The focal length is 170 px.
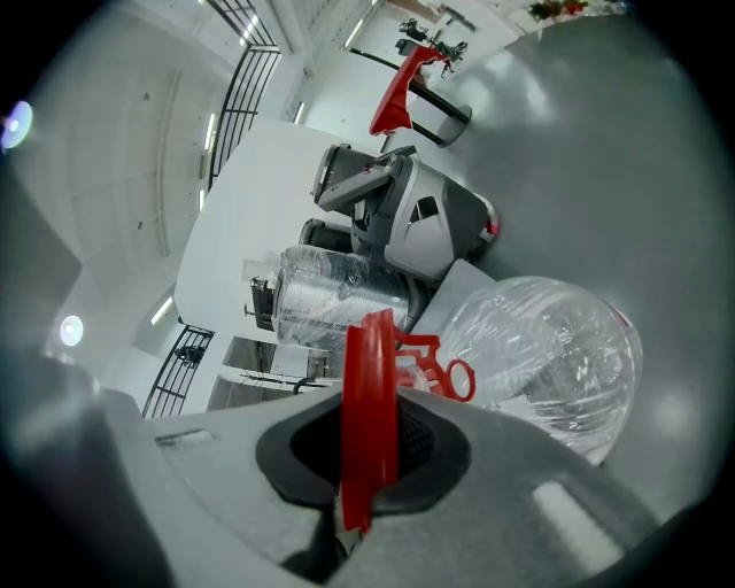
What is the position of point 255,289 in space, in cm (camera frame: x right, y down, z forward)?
(-164.5, -5.9, 226.7)

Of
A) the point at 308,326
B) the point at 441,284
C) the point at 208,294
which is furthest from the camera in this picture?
the point at 208,294

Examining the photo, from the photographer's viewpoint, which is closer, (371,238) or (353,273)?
(371,238)

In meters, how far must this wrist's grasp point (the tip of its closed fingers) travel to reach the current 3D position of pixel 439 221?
0.819

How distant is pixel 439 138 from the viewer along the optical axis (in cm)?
142.7

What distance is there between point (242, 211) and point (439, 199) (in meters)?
2.400

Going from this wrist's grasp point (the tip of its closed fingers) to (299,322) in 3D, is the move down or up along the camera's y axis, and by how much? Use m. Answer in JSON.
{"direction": "down", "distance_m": 0.126}

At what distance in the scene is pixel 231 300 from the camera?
267.5 centimetres

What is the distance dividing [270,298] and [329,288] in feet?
5.992

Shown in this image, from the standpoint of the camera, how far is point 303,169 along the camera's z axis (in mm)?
1737

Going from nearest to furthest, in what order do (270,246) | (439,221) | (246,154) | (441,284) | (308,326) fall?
(439,221), (441,284), (308,326), (246,154), (270,246)

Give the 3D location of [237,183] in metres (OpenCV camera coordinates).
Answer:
(-1.650, -1.386, 1.653)

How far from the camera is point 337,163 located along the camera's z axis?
115.6 cm

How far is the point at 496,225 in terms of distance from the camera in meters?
0.803

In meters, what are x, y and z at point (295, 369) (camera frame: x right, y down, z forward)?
(-1.703, 1.742, 3.689)

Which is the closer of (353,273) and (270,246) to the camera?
(353,273)

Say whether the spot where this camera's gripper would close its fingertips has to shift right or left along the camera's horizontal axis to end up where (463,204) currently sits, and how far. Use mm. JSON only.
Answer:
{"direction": "right", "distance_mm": 449}

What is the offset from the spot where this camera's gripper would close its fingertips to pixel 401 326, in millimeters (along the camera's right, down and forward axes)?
(225, 170, 1060)

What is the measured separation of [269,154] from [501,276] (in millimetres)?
2539

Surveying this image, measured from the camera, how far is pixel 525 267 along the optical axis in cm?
66.9

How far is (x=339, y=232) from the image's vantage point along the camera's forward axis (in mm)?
1659

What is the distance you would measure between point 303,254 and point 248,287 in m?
2.203

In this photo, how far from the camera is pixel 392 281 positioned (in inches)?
45.96

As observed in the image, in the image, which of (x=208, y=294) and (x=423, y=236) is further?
(x=208, y=294)

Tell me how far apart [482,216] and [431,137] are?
1424mm

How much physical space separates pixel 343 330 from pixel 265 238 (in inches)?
75.32

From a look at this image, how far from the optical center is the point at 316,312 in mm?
1043
